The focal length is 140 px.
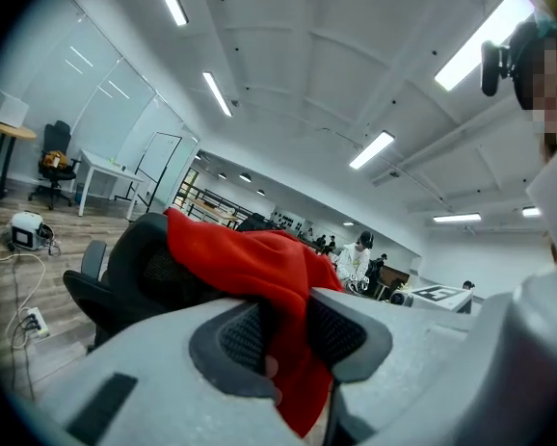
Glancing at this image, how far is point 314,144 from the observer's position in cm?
406.4

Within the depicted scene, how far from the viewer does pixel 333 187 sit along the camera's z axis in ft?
13.38

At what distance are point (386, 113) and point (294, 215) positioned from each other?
4.29 m

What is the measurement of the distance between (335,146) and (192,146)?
450.1 cm

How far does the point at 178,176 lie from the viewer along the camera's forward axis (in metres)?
4.25

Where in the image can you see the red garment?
(239, 255)

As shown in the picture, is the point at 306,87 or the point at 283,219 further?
the point at 283,219

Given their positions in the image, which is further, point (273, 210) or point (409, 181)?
point (273, 210)

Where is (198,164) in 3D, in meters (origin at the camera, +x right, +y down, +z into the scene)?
(-3.610, -2.621, 5.887)

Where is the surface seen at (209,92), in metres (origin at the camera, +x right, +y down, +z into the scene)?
(-1.943, -3.520, 2.961)

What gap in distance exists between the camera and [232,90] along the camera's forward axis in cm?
285.4

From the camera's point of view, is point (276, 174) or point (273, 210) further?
point (273, 210)

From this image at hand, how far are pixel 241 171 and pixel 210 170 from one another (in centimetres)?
160.8

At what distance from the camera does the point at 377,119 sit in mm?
2156

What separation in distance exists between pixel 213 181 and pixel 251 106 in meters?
3.47

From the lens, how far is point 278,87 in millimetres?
2581

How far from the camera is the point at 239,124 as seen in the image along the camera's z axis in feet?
13.82

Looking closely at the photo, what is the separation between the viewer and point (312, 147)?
13.361 ft
